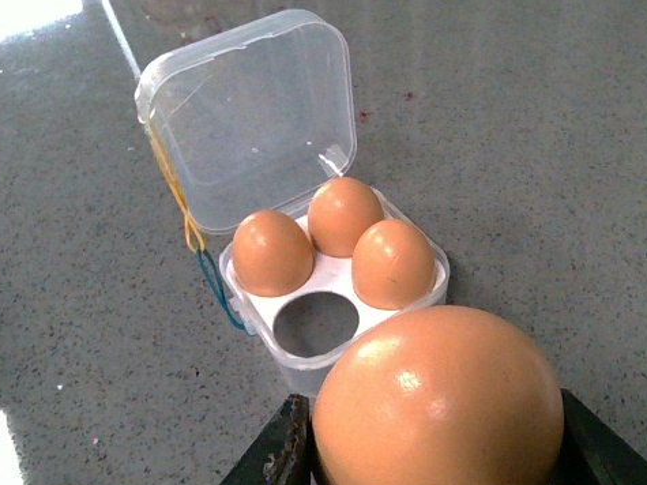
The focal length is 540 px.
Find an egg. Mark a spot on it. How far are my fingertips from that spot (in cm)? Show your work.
Where the fingertips would meet: at (414, 410), depth ≈ 10.0 cm
Egg: at (439, 414), depth ≈ 7.7 cm
Ahead = object depth - fingertip depth = 7.7 - 10.0 = -2.3 cm
Right of the fingertips ≈ 0.2 cm
Down from the fingertips ≈ -0.5 cm
Total distance = √(ahead² + right² + down²) = √((-2.3)² + 0.2² + (-0.5)²) = 2.4 cm
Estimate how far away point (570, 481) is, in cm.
8.4
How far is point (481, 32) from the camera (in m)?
0.525
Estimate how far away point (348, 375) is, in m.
0.086
